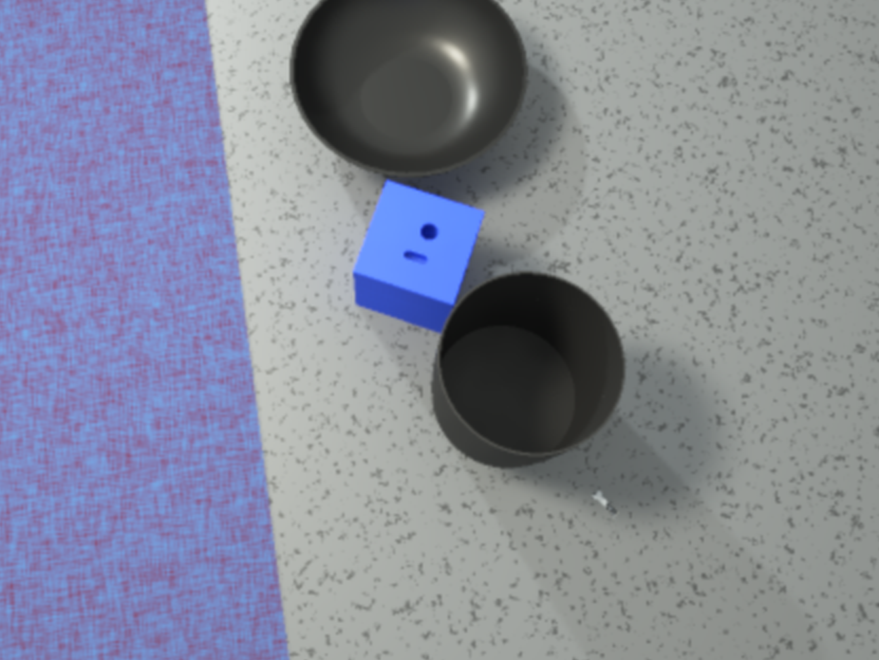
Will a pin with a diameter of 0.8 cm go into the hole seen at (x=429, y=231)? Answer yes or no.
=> yes
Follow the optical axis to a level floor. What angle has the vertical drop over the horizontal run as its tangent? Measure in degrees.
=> roughly 75 deg
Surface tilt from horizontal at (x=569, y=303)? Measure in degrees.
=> roughly 89 deg
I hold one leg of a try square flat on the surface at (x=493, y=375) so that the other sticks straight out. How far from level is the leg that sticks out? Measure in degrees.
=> roughly 90 deg
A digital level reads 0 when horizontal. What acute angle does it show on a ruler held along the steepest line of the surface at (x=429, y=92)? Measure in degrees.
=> roughly 0 deg
